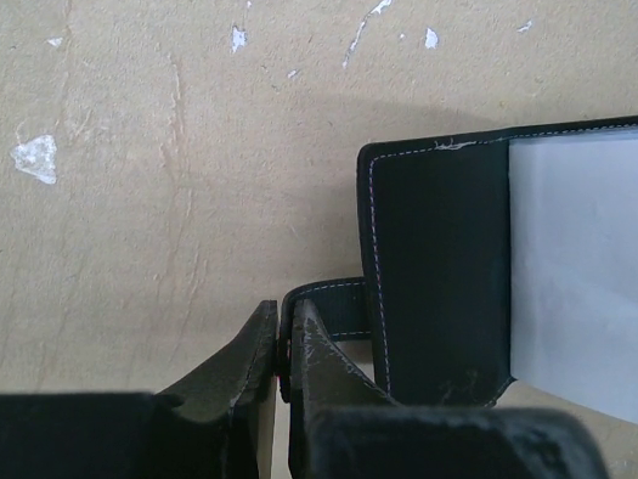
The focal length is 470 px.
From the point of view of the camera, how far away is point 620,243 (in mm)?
146

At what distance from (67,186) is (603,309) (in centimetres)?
19.1

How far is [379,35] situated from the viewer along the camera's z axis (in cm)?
17.3

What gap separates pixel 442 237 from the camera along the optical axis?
0.157 m

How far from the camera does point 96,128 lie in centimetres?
17.0

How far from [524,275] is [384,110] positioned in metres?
0.080

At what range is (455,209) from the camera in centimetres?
15.8

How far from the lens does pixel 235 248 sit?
18.3 cm

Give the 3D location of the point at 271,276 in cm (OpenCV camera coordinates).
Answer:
(-1.9, 1.4, 18.6)

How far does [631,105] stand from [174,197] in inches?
7.20

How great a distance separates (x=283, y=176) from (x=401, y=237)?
0.055 metres

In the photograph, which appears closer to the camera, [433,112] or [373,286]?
[373,286]

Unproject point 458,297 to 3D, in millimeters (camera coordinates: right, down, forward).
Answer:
(48, 20, 164)

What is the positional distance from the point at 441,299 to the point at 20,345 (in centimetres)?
16.1

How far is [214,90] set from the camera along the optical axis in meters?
0.172

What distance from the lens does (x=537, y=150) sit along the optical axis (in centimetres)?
16.4

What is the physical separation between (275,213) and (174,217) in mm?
38

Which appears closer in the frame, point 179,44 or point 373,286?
point 373,286

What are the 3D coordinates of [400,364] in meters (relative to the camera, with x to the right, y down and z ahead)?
(0.026, 0.040, 0.154)

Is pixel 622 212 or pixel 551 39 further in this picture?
pixel 551 39

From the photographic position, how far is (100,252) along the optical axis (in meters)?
0.178
